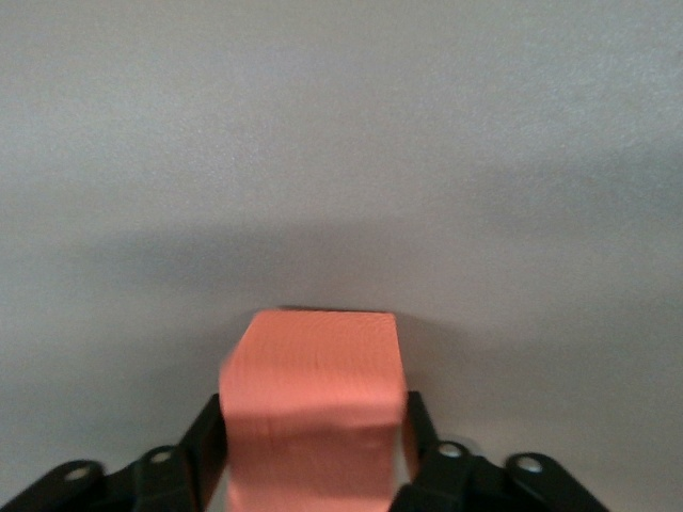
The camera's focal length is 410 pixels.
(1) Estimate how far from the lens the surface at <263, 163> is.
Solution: Roughly 166 millimetres
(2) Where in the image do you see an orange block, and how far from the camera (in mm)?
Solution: <316, 412>, 134 millimetres
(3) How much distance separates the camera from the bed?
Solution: I can't see the bed here.
